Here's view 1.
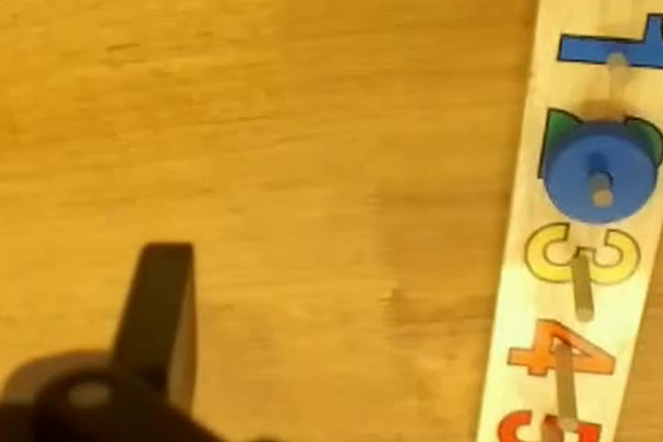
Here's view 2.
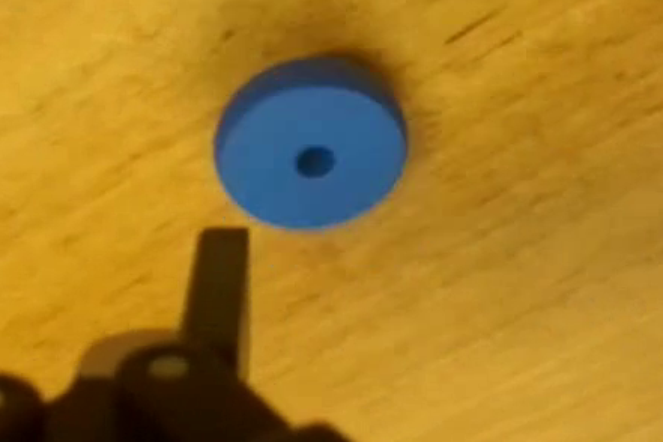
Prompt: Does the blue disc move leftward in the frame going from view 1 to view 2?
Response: yes

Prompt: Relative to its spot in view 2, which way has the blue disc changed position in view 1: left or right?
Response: right

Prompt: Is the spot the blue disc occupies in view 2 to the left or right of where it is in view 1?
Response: left

